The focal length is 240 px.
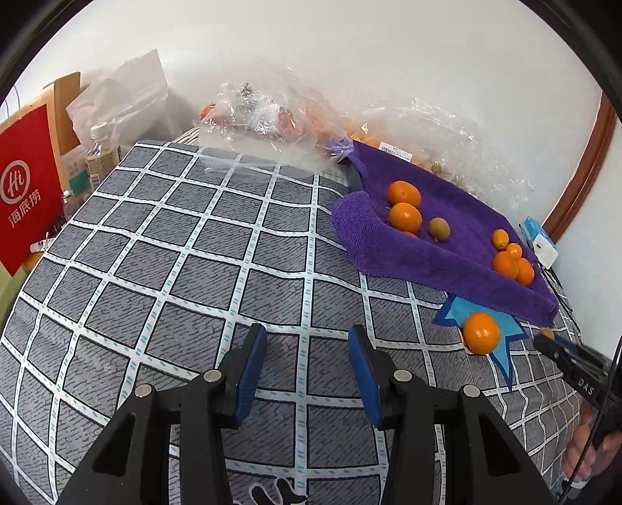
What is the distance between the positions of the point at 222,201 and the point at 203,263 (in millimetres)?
69

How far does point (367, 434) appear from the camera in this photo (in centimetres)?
9.6

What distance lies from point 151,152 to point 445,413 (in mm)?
299

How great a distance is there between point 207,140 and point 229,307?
0.20 meters

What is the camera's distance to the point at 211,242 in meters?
0.15

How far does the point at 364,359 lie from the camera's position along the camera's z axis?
89 mm

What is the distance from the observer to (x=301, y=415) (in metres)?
0.10

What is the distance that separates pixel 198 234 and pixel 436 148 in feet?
1.44

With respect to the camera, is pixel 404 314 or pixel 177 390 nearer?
pixel 177 390

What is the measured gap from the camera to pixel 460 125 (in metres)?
0.35

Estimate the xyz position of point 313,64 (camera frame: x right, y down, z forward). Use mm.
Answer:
(12, -383, 323)

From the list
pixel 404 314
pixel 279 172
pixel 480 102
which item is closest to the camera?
pixel 404 314

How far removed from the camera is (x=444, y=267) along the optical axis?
16.5cm

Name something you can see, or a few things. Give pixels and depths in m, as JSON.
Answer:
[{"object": "grey checked bedcover", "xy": [163, 248], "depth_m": 0.138}]

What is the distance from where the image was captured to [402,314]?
0.521 feet

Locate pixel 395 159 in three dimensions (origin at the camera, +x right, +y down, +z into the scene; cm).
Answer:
(12.4, -15.5, 29.6)

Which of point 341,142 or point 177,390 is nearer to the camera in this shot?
point 177,390

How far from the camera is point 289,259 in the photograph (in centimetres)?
16.1
